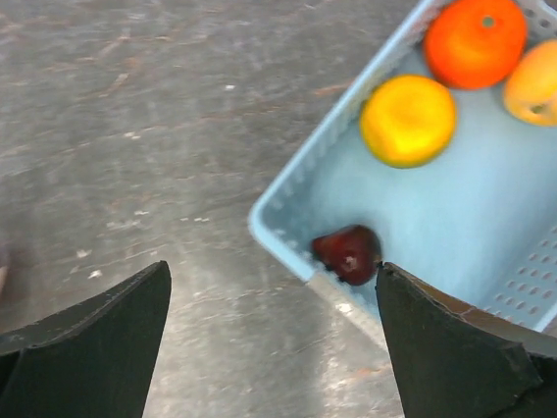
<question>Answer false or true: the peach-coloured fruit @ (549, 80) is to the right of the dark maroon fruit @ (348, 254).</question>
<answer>true</answer>
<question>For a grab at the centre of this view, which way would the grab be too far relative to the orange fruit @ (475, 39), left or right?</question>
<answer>left</answer>
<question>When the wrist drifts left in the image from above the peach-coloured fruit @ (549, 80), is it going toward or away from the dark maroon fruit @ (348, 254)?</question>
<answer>toward</answer>
